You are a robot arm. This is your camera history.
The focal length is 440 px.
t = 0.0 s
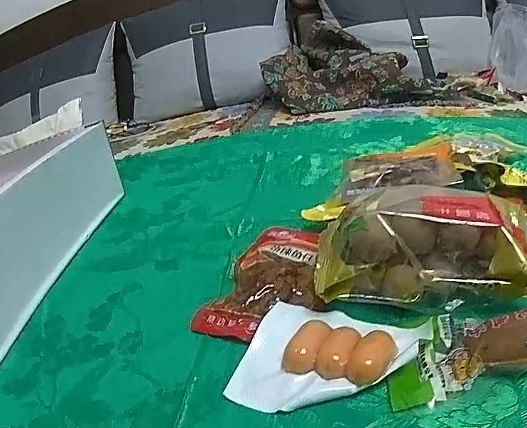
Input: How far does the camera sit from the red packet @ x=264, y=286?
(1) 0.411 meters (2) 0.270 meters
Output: (2) 0.270 meters
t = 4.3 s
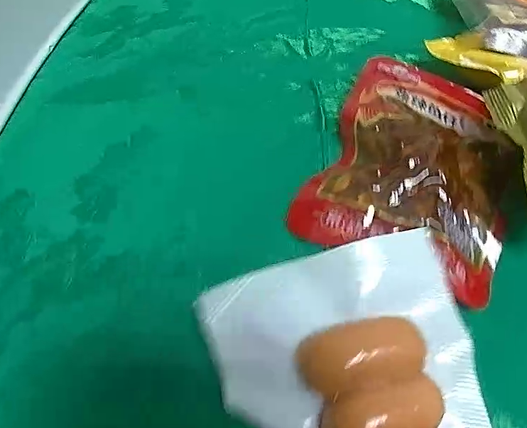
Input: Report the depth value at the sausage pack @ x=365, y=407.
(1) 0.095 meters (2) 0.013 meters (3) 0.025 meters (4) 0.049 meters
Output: (1) 0.095 meters
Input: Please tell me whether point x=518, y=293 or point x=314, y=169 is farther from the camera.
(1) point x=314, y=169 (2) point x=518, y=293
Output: (1) point x=314, y=169
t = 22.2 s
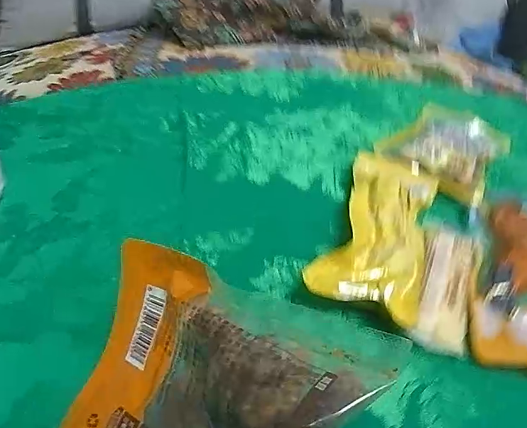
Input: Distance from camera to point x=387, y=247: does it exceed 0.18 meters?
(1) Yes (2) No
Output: (1) Yes
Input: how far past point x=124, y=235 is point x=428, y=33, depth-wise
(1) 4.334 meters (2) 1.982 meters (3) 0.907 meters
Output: (3) 0.907 meters
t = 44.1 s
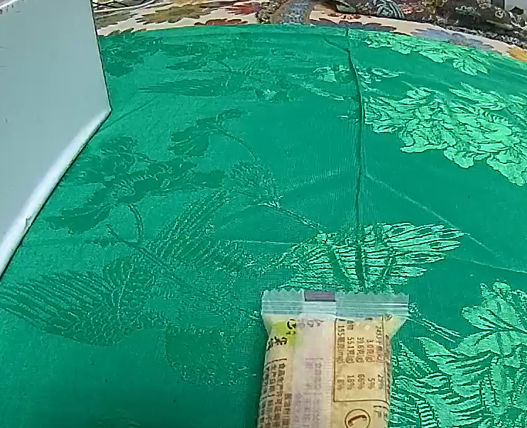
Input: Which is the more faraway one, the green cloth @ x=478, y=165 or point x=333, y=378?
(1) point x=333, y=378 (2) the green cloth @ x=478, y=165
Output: (2) the green cloth @ x=478, y=165
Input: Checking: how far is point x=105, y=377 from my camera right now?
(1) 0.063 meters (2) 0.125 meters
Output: (2) 0.125 meters
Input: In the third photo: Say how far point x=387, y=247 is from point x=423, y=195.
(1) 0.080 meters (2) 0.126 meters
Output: (1) 0.080 meters
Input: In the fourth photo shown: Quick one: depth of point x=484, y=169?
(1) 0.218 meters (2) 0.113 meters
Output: (1) 0.218 meters
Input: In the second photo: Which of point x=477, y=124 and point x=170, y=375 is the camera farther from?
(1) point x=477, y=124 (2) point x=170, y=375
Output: (1) point x=477, y=124
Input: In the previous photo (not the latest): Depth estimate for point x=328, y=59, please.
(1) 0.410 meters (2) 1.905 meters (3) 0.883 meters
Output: (3) 0.883 meters
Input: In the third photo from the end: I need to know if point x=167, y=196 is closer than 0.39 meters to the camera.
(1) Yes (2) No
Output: (1) Yes
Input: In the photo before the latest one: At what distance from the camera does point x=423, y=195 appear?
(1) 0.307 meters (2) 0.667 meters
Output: (1) 0.307 meters
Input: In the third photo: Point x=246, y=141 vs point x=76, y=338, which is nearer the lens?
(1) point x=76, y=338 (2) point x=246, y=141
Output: (1) point x=76, y=338
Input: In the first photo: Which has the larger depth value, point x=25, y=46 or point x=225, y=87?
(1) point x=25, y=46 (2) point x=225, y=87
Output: (1) point x=25, y=46
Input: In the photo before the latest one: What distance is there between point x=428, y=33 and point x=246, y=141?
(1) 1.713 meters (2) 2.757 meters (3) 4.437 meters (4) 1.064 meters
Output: (4) 1.064 meters
